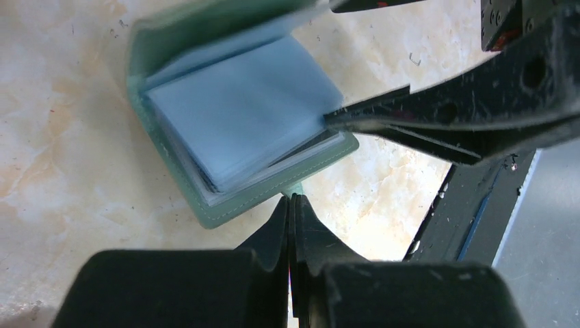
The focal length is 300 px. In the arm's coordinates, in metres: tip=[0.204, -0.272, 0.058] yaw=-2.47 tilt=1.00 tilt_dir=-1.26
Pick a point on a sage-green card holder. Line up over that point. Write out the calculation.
Sage-green card holder: at (273, 192)
Going straight down, the gripper lands at: (260, 196)
Offset right in the image ≈ -0.010 m, after correcting for the viewing angle (in raw pixels, the point is right of the landing spot)
Offset up in the image ≈ 0.004 m
Image right, in the arm's axes = (cos(yaw), sin(yaw)) = (cos(-2.47), sin(-2.47)) = (-0.783, -0.622)
Image up, in the arm's axes = (-sin(yaw), cos(yaw)) = (0.622, -0.783)
Move = offset right × image right + offset up × image up = -0.010 × (-0.783, -0.622) + 0.004 × (0.622, -0.783) = (0.010, 0.003) m
New position = tip + move = (0.204, -0.272) + (0.010, 0.003) = (0.214, -0.269) m
Length of the move = √(0.010² + 0.003²) = 0.010 m
Lined up before the move (within 0.02 m)? 0.010 < 0.02, so yes
